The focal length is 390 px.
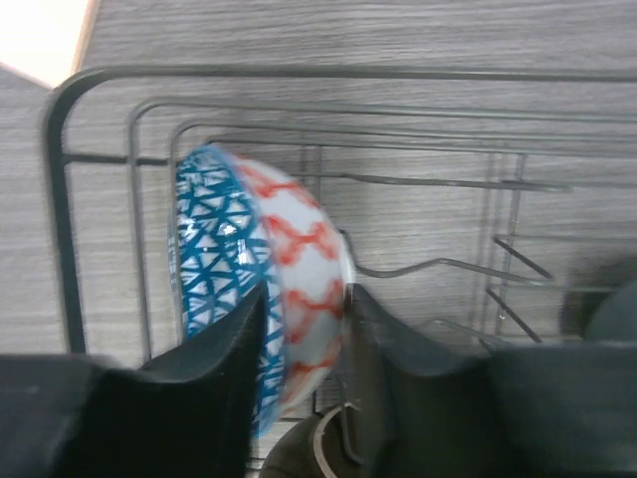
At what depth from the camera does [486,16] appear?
20.7 cm

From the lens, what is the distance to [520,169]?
0.226m

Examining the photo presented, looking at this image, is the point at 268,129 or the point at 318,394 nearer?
the point at 268,129

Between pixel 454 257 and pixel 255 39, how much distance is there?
0.169m

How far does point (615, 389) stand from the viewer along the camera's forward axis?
0.033 metres

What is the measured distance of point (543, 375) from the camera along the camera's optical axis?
3.4 centimetres

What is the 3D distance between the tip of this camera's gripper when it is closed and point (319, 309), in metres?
0.025

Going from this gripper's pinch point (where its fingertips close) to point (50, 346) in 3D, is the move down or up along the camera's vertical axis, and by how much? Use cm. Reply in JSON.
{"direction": "down", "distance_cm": 5.0}

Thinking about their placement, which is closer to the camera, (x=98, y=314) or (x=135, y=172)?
(x=135, y=172)

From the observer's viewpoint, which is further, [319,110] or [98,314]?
[98,314]

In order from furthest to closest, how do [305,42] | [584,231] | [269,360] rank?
[584,231] > [305,42] > [269,360]

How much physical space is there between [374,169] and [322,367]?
5.06 inches

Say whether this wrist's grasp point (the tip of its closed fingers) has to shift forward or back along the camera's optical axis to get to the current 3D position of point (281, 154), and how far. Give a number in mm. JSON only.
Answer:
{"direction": "forward", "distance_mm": 75}

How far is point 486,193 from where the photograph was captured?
229 mm

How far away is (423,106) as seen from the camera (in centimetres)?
21.8

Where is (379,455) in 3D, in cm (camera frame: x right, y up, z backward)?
(1.3, -4.7, -8.5)

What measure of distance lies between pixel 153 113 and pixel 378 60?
0.421 ft

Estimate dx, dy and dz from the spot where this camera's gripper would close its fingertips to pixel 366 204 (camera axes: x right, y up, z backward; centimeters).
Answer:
(3.1, 4.0, -8.2)

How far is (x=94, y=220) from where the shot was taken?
9.17 inches

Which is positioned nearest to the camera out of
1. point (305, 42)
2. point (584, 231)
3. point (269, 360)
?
point (269, 360)

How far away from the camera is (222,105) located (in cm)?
21.8

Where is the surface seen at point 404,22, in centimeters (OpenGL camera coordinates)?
(4.6, 11.7, -20.7)

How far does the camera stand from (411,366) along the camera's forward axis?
68 mm

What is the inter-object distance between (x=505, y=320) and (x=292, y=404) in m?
0.175

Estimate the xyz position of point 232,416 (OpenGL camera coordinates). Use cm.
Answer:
(-1.8, -3.7, -8.2)

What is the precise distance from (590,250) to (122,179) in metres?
0.285

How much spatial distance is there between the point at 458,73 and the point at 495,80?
2.1 cm
